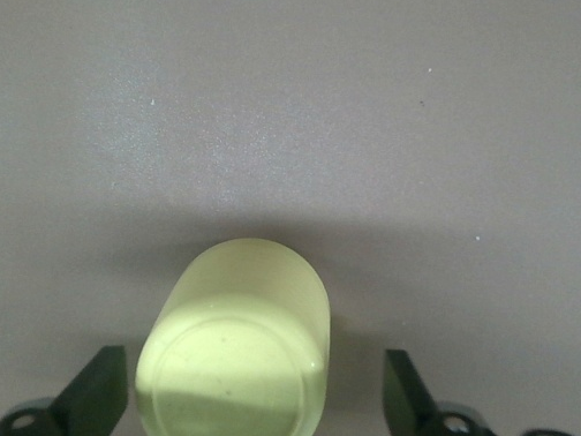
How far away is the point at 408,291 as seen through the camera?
0.693 feet

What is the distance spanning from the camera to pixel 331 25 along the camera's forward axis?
0.671 ft

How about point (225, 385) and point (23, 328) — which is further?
point (23, 328)

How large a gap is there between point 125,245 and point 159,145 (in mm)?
49

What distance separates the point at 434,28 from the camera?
0.21 m

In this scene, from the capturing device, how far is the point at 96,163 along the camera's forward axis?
0.674ft

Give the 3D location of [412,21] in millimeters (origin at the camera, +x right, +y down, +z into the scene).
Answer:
(57, -93, 205)

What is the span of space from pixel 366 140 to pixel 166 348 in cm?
12.9

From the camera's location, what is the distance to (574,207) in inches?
8.31

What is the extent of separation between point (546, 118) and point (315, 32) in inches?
4.61

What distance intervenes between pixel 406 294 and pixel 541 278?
6.5 cm

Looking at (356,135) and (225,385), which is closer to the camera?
(225,385)

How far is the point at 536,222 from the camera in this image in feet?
0.69

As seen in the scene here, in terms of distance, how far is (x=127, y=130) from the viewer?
205mm

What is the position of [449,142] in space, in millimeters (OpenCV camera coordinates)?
(75, -36, 208)

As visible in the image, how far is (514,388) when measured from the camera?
0.21 metres

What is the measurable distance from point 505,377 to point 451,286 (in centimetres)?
5.1

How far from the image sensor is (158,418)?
13.0 centimetres

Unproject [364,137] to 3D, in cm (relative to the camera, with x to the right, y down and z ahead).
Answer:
(3.5, -3.8, 20.7)

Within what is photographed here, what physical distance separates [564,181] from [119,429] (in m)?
0.24

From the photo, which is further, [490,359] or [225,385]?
[490,359]
